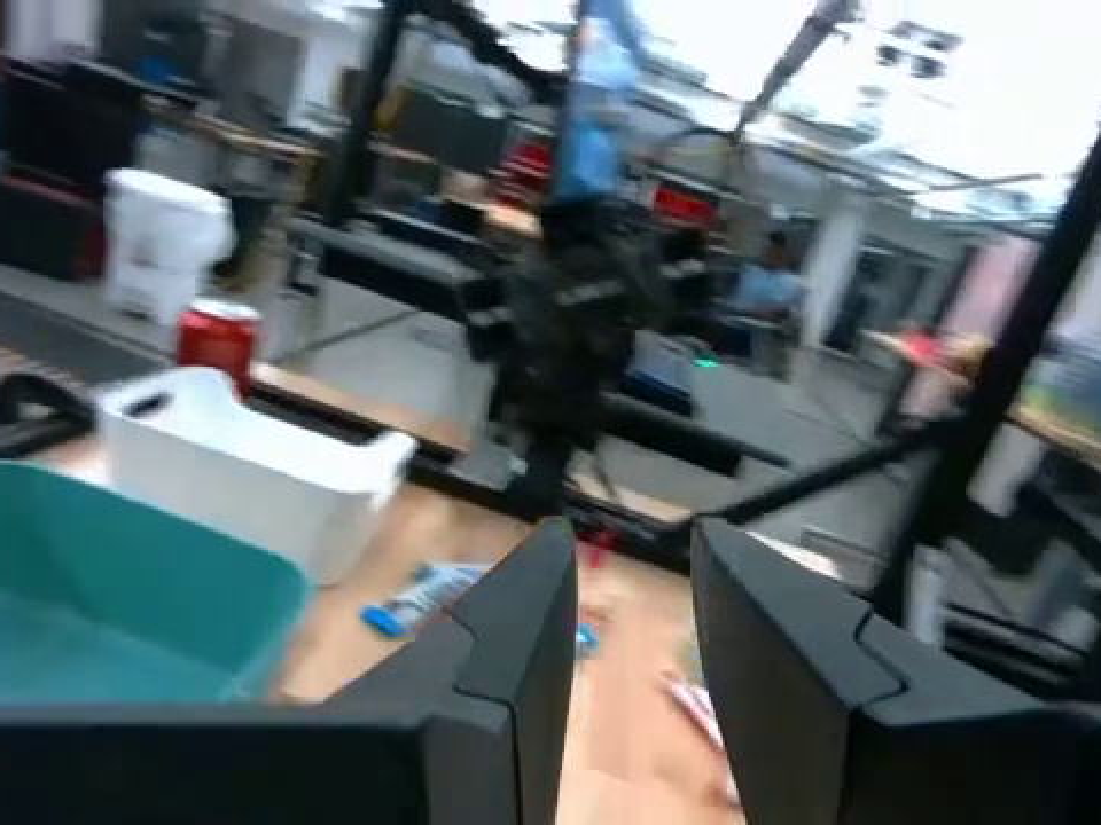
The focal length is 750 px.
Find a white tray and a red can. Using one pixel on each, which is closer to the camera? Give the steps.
White tray: pixel (264, 480), depth ≈ 48.1 cm
Red can: pixel (219, 321), depth ≈ 61.5 cm
Compare the depths: 48.1 < 61.5
Closer to the camera: white tray
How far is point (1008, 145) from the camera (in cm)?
358.6
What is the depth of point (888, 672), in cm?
6.3
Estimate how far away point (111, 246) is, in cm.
330.9
